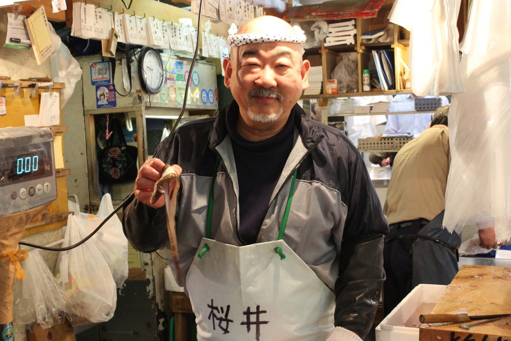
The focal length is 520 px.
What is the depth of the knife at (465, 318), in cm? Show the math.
Edge pixels: (418, 318), (510, 315)
Actual size across the view ~ 25.1 cm
Size in pixels = sqrt((510 - 418)**2 + (318 - 315)**2) = 92 px
Depth = focal length * actual size / size in pixels = 520 * 25.1 / 92 = 141.9 cm
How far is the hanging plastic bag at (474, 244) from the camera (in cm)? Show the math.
Edge pixels: (458, 250), (490, 250)
Actual size across the view ~ 20.1 cm
Size in pixels = 490 - 458 = 32 px
Depth = focal length * actual size / size in pixels = 520 * 20.1 / 32 = 326.6 cm
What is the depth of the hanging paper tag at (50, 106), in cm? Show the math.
Edge pixels: (48, 92), (48, 126)
Actual size across the view ~ 19.5 cm
Size in pixels = 126 - 92 = 34 px
Depth = focal length * actual size / size in pixels = 520 * 19.5 / 34 = 298.2 cm
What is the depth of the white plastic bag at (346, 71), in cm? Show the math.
Edge pixels: (344, 55), (344, 92)
Actual size across the view ~ 34.6 cm
Size in pixels = 92 - 55 = 37 px
Depth = focal length * actual size / size in pixels = 520 * 34.6 / 37 = 486.3 cm
